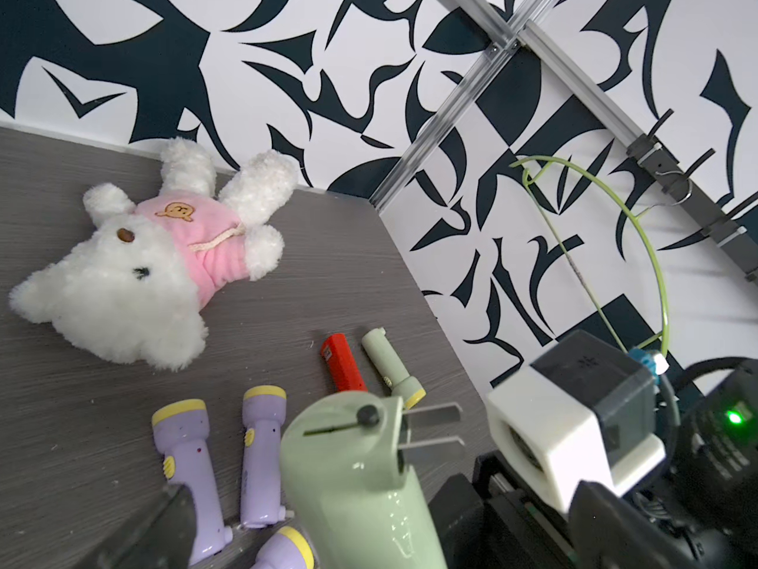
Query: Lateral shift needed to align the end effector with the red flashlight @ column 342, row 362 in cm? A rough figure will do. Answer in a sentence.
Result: It comes to 5 centimeters left.
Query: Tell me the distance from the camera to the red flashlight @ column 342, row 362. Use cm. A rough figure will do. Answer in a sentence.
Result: The red flashlight @ column 342, row 362 sits about 53 centimeters away.
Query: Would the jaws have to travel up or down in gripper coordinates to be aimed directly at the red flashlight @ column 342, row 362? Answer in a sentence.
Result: Move the gripper down.
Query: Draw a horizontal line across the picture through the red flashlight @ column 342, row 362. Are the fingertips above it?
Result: No.
